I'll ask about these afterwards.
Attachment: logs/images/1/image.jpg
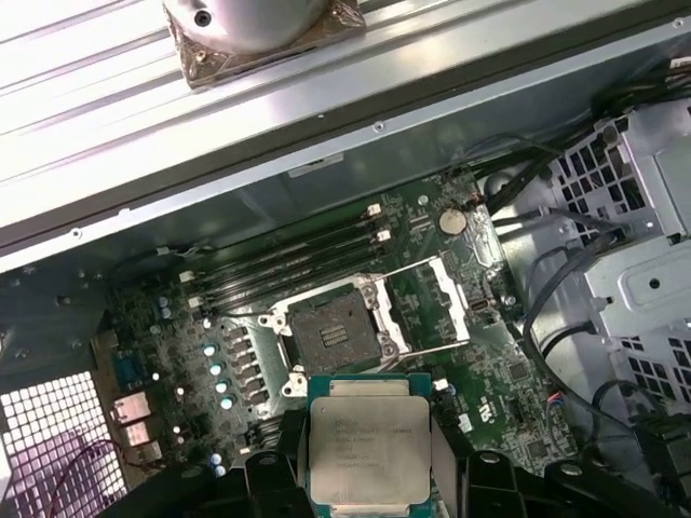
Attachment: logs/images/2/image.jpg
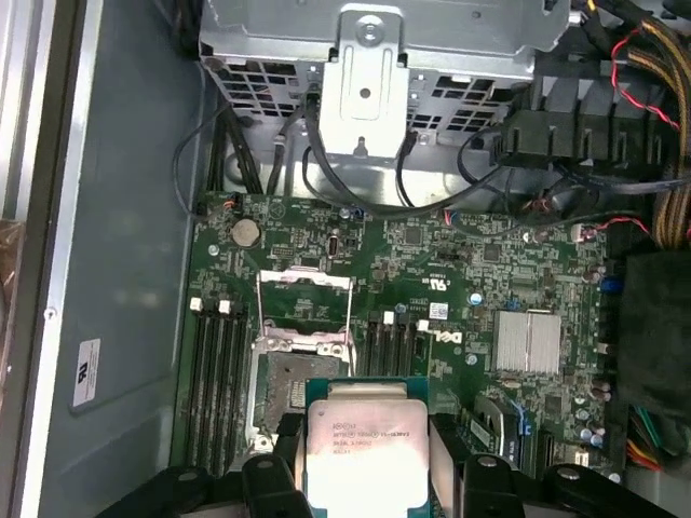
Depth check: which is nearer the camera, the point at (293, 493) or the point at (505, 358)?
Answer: point at (293, 493)
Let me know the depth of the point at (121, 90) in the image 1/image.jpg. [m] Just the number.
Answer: 0.365
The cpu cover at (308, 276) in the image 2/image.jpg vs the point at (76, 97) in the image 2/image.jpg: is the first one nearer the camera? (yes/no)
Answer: No.
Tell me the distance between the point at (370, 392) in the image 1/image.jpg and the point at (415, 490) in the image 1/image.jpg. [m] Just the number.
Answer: 0.037
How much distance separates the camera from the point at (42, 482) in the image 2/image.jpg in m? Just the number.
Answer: 0.164
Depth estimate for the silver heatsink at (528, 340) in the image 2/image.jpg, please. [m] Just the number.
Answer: 0.301
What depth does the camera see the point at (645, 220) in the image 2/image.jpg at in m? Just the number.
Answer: 0.275
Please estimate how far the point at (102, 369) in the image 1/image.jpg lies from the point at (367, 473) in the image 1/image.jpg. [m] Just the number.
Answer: 0.234
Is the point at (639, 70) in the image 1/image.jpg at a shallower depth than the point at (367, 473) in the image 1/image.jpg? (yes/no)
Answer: No.
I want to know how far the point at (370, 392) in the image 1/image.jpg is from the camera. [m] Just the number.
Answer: 0.157
